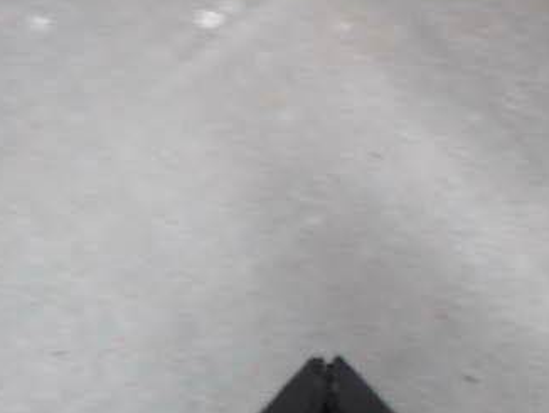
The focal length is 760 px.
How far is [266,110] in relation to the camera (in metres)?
0.495

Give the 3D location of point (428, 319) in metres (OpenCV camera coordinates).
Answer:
(0.081, 0.060, 0.398)

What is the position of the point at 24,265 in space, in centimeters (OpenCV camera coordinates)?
(-15.5, 3.7, 48.9)

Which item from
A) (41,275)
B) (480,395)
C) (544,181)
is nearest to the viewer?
(480,395)

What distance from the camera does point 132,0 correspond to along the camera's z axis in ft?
1.901

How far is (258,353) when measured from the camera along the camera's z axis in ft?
1.369

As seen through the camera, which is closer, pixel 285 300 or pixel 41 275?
pixel 285 300

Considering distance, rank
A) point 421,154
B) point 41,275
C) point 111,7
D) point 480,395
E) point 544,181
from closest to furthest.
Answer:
point 480,395, point 544,181, point 421,154, point 41,275, point 111,7

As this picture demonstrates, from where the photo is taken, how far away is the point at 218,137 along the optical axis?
49.6 centimetres

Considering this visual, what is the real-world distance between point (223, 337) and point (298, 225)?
0.079m

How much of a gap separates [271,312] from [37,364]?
141 mm

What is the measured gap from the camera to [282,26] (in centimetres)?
52.7

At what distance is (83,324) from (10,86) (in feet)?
0.679

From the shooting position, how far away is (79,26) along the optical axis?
0.581 meters

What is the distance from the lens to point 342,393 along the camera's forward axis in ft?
0.370

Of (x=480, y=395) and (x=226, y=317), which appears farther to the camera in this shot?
(x=226, y=317)

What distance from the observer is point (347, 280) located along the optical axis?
1.386 feet

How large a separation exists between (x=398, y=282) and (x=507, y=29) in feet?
0.595

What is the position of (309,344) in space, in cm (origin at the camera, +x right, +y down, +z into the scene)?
(1.9, 7.5, 41.1)

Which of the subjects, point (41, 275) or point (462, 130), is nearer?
point (462, 130)

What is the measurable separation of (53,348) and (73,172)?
0.396ft

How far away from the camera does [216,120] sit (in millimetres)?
503

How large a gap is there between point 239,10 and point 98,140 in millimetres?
134
